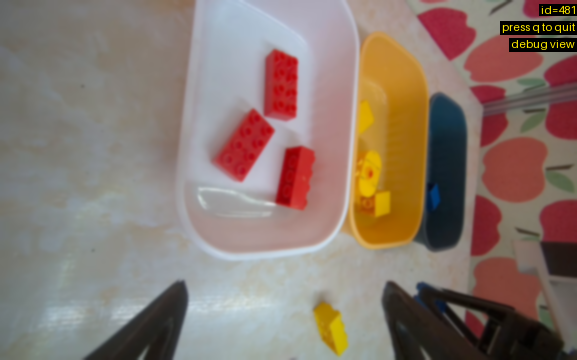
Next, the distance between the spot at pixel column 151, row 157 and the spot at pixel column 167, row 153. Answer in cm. 1.3 centimetres
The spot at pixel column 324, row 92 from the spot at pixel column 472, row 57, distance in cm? 56.4 centimetres
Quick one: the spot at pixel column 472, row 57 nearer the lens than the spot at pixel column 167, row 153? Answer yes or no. no
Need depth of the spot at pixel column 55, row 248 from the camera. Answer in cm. 14.5 centimetres
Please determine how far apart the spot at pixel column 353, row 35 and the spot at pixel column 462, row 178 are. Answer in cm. 35.3 centimetres
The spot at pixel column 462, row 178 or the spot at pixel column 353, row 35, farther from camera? the spot at pixel column 462, row 178
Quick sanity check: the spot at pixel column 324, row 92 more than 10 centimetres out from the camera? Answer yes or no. yes
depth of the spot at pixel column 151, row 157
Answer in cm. 17.5 centimetres
